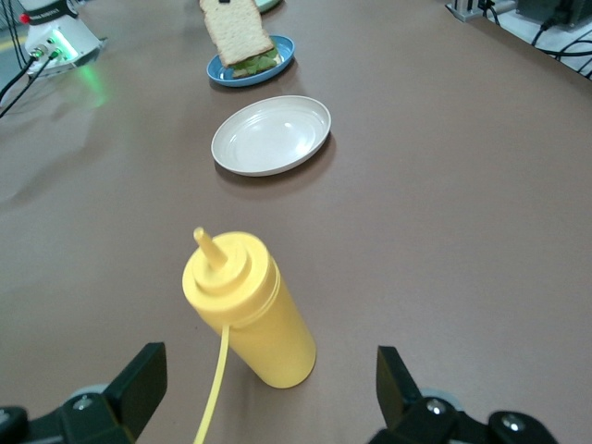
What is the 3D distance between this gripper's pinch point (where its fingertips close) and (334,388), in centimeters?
19.3

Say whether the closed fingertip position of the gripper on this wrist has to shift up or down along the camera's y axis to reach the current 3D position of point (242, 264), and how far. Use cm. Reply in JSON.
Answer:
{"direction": "up", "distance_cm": 3.5}

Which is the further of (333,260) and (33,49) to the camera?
(33,49)

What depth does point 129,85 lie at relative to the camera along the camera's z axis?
0.888 meters

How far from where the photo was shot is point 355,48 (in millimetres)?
742

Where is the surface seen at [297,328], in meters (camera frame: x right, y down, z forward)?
(-0.001, 0.086, 0.291)

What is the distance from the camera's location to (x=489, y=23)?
0.692m

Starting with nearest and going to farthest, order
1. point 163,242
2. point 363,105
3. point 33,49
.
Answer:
point 163,242 < point 363,105 < point 33,49

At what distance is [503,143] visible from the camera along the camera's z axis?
475mm

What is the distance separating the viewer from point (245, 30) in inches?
28.51

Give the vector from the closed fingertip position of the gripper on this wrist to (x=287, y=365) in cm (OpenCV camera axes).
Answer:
(0.1, 6.1, 13.8)

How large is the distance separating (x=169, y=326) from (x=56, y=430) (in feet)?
1.080

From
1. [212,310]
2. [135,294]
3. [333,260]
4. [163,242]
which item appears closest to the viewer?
[212,310]

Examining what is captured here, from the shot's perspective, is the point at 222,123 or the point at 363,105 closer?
the point at 363,105

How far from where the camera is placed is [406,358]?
329 mm

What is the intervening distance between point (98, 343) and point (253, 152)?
0.345 m

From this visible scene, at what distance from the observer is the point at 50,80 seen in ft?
3.449

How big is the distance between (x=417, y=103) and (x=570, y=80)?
218 mm

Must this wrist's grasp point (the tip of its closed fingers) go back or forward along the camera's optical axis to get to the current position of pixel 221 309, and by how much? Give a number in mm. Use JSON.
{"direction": "forward", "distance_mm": 54}

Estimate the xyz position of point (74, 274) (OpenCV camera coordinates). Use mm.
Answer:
(-315, 72, 500)

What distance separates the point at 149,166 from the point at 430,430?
2.083 feet

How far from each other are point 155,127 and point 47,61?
1.955 ft

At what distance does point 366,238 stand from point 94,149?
23.39 inches

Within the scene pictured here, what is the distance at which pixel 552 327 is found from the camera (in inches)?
12.46

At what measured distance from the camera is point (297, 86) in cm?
69.4

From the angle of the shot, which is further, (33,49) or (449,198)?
(33,49)

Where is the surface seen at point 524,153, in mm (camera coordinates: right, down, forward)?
(291, -91, 457)
